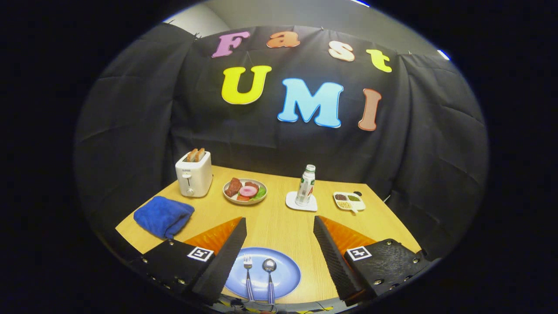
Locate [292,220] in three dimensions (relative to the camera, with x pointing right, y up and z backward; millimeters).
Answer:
(35, -259, -462)

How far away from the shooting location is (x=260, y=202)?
54.6cm

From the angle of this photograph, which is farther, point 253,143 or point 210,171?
point 253,143

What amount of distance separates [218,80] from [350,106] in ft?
2.637

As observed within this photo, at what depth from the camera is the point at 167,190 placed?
45.2cm

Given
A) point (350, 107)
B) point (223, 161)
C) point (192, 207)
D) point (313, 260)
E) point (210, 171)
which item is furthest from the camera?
point (223, 161)

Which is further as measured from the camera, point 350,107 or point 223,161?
point 223,161

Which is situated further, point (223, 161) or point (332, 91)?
point (223, 161)

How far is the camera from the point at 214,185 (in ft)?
1.949

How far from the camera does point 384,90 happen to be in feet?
2.112

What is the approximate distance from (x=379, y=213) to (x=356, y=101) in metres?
0.733

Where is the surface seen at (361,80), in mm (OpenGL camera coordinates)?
(492, 561, -637)

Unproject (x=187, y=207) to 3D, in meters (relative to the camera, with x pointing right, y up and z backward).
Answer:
(-0.308, -0.182, -0.346)

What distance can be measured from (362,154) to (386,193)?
0.474 meters

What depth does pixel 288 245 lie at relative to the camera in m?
0.339

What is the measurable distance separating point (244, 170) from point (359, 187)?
754mm

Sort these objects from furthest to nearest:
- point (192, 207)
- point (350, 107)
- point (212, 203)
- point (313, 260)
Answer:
point (350, 107), point (212, 203), point (192, 207), point (313, 260)

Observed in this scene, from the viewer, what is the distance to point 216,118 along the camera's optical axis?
727 millimetres

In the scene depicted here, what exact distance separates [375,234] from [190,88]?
4.341 ft

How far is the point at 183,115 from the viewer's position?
70.4 centimetres

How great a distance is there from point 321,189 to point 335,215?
0.773 ft

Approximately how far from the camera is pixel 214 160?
0.810m

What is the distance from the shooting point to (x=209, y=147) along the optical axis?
0.782m
